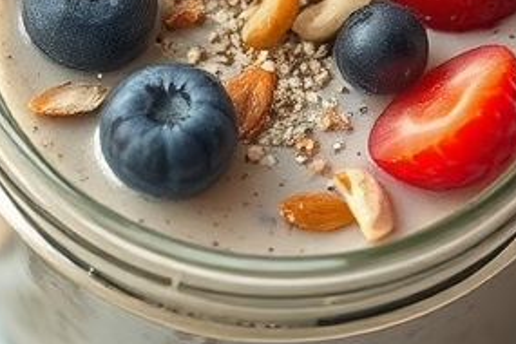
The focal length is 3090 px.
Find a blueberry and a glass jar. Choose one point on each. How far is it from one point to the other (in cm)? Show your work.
Blueberry: at (169, 131), depth: about 35.8 cm
Glass jar: at (247, 314), depth: about 36.5 cm
Offset across the image: about 2.3 cm
Depth offset = 36.5 - 35.8 = 0.7 cm
Straight-line distance = sqrt(offset across the image^2 + depth offset^2) = sqrt(2.3^2 + 0.7^2) = 2.4 cm
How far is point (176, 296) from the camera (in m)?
0.366
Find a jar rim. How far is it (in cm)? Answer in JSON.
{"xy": [268, 272], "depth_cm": 36.0}
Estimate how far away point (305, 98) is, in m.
0.375
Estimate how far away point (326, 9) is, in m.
0.376
